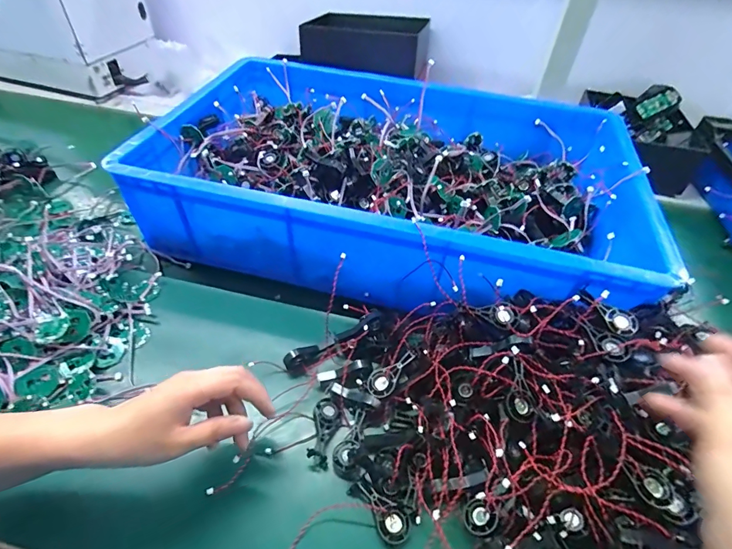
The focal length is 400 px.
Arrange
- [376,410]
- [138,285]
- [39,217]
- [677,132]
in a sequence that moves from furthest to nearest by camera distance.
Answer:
[677,132], [39,217], [138,285], [376,410]

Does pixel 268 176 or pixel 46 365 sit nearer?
pixel 46 365

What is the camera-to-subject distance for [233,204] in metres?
0.460

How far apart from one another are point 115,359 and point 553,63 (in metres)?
0.741

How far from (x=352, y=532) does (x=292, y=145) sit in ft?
1.528

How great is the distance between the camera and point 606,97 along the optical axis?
78.0 cm

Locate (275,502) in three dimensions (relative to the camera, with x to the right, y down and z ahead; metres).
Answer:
(-0.084, 0.213, 0.374)

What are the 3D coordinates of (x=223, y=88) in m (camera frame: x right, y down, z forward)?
(-0.233, -0.304, 0.655)

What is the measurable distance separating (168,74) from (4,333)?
65.0cm

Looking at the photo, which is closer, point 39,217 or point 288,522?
point 288,522

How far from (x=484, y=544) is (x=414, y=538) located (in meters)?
0.059

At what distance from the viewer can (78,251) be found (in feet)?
1.625

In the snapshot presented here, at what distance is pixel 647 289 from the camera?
0.402 m

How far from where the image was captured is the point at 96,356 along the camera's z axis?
0.442m

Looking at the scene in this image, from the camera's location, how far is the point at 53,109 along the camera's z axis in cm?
88.0

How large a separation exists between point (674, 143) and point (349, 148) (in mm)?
599

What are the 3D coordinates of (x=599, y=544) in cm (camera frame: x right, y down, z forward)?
(19.2, 22.2, 33.0)

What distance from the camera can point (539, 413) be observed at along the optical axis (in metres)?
0.369

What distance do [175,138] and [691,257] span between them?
0.777 meters

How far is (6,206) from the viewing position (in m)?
0.609

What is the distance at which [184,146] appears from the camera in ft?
1.845

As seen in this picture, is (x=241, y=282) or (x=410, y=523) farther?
(x=241, y=282)

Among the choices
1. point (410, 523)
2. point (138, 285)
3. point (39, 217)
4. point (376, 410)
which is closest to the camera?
point (410, 523)
